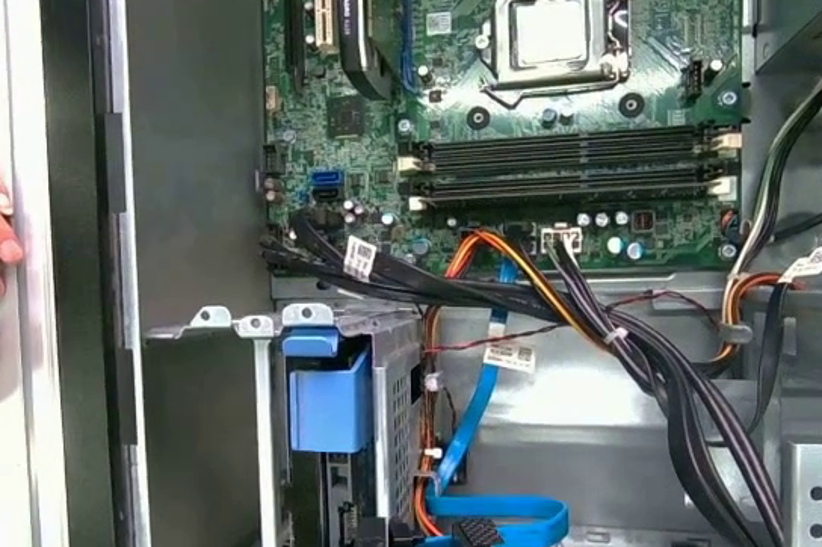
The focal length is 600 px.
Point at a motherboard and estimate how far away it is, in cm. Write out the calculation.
Pixel: (543, 94)
Endpoints: (265, 108), (742, 108)
Size in pixels = 742 - 265 = 477 px
Physical size ≈ 24.5 cm
Depth = focal length · physical size / size in pixels = 600 · 24.5 / 477 = 30.8 cm
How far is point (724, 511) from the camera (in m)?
0.20
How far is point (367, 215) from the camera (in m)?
0.33
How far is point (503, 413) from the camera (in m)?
0.34
